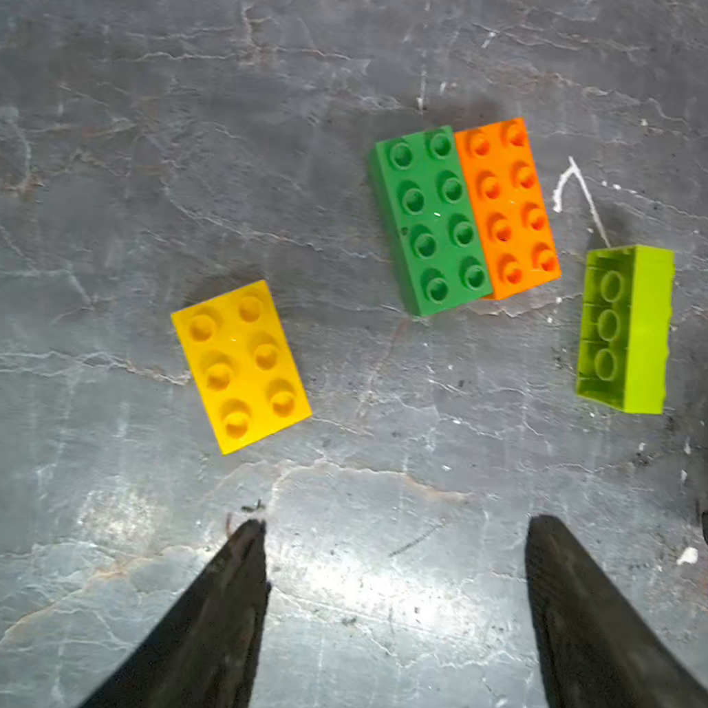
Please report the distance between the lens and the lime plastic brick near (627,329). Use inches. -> 7.4 in
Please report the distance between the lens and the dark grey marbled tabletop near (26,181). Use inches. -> 6.2 in
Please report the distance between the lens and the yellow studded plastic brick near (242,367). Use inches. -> 6.2 in
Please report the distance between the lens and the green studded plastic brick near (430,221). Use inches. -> 6.9 in
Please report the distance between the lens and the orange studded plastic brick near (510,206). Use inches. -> 7.3 in
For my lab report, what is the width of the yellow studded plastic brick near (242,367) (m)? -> 0.031 m
